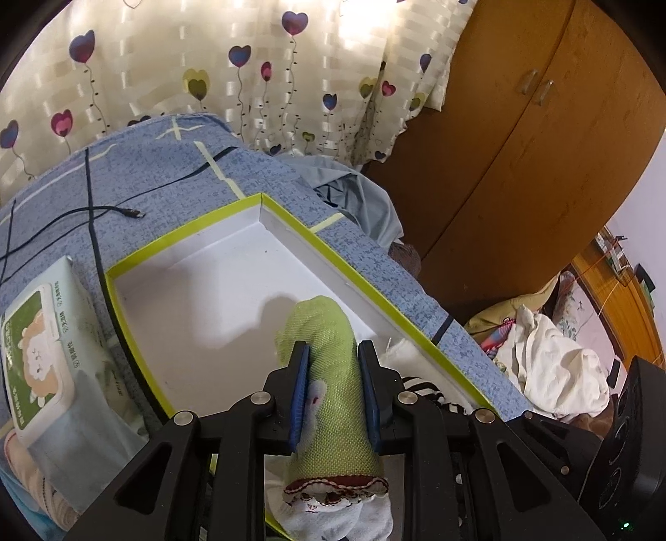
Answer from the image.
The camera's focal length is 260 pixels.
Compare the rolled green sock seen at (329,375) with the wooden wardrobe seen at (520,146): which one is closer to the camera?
The rolled green sock.
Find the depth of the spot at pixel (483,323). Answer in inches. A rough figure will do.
29 inches.
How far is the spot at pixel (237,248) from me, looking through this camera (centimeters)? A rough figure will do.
21 centimeters.
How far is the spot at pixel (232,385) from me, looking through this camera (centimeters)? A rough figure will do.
15 centimeters.
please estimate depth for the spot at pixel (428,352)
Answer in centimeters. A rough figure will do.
17 centimeters.
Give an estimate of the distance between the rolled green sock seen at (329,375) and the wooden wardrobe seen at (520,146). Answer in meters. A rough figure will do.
0.80 meters.
